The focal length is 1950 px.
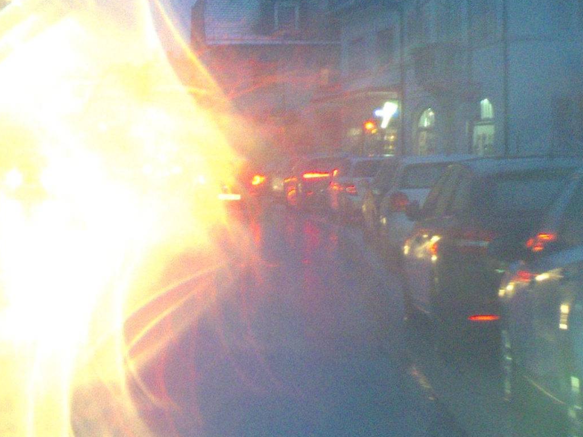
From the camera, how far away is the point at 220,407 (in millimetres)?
11838

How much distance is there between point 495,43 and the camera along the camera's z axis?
60.3 meters

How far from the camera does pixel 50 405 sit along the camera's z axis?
12.1 m

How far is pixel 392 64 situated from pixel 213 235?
28830mm

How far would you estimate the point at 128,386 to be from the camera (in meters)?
12.7

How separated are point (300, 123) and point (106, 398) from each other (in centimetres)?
6674

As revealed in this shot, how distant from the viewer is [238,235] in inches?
1815

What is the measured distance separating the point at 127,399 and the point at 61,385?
61cm

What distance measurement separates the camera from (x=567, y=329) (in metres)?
8.61

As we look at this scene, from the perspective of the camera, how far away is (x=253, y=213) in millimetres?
46110

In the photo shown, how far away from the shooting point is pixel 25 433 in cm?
1087

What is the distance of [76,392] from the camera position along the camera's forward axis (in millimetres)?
12771

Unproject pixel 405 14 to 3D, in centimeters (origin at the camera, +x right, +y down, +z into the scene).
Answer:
(418, -742, 7149)

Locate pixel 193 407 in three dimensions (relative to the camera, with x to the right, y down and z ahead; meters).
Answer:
(-0.60, 1.14, 11.92)

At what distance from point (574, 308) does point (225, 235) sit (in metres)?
37.5

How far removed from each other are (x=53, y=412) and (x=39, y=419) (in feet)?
1.19

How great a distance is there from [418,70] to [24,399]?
5823 cm

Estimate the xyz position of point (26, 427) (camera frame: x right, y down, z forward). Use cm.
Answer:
(-149, 116, 1093)
